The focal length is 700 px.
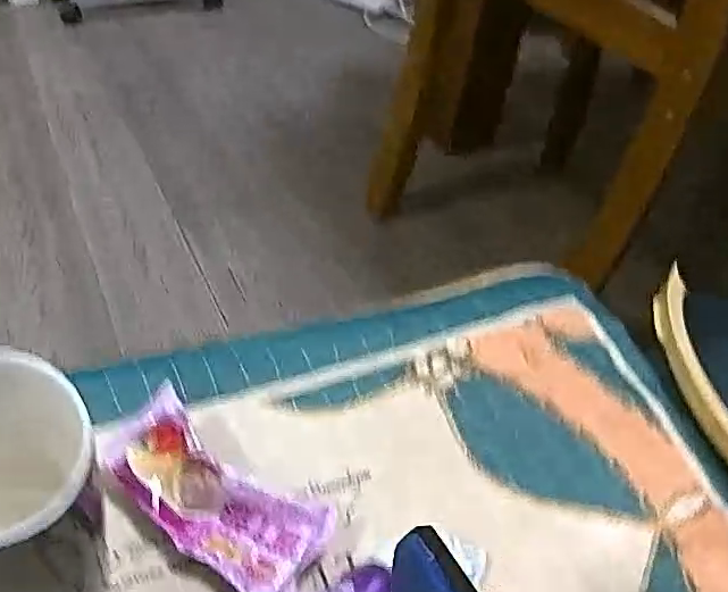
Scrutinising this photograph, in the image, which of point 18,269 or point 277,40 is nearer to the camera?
point 18,269

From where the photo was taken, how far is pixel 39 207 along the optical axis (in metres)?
0.819

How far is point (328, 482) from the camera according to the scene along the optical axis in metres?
0.348

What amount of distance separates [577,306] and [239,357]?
0.801 feet

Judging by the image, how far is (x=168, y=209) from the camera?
85.6 cm

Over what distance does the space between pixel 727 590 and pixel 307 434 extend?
0.877 ft

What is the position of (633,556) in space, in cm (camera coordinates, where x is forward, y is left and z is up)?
(35.2, -15.8, -13.5)

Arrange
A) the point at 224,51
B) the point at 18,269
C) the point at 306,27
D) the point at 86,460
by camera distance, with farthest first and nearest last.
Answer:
the point at 306,27
the point at 224,51
the point at 18,269
the point at 86,460

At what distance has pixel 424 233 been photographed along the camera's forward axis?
0.920 meters

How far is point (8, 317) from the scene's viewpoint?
2.209 ft

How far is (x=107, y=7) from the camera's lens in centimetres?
133.4

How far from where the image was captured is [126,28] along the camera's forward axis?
1267mm

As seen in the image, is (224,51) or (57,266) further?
(224,51)

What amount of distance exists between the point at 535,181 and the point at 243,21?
0.694 m

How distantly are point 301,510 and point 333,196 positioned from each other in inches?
26.78

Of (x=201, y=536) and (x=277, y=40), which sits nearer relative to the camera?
(x=201, y=536)

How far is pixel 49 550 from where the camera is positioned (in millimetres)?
196

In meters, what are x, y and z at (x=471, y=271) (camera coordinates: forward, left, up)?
(0.883, -0.138, 0.033)

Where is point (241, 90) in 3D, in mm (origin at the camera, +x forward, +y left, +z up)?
(1127, 191, 345)

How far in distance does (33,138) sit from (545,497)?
87.9 cm

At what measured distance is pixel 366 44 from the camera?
136.3 centimetres

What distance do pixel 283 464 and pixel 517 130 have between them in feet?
3.239

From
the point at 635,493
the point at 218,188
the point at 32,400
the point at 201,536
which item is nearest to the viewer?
the point at 32,400
